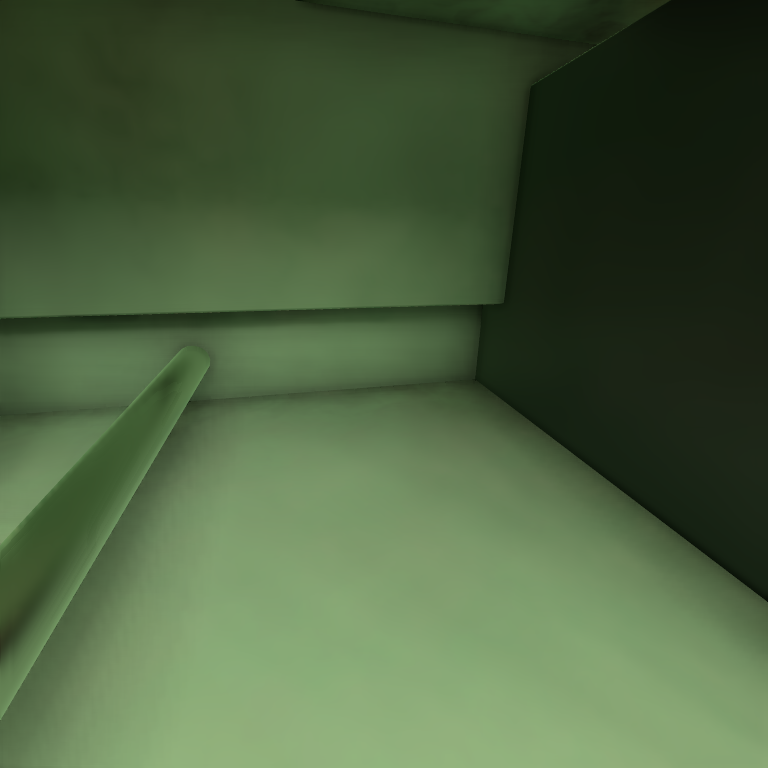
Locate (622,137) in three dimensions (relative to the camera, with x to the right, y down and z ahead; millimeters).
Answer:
(139, -143, 221)

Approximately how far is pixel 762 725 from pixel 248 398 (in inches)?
14.43

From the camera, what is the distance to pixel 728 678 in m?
0.138

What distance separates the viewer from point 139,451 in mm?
189

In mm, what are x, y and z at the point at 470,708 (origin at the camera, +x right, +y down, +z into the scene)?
(29, 109, 128)

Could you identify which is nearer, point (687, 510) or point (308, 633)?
point (308, 633)

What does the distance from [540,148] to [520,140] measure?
0.027 metres

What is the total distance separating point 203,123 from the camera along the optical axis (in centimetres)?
25.8

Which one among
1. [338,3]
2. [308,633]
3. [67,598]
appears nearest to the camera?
[67,598]

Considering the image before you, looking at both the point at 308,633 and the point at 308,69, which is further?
the point at 308,69

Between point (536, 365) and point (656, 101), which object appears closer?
point (656, 101)

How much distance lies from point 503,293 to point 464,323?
2.23 inches

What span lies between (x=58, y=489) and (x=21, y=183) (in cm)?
22.5

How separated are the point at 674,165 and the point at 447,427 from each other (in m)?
0.215

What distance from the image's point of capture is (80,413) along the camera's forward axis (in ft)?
1.095

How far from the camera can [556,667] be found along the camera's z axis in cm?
14.1

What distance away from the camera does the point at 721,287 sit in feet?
0.577

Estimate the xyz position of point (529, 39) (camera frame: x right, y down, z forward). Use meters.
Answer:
(0.109, -0.259, 0.285)

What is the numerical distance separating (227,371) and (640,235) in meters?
0.335

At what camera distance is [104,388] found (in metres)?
0.340

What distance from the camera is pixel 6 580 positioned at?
0.111 meters

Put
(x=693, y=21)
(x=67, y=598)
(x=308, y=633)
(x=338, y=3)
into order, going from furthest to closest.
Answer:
(x=338, y=3)
(x=693, y=21)
(x=308, y=633)
(x=67, y=598)

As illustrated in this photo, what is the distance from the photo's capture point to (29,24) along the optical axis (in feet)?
0.731
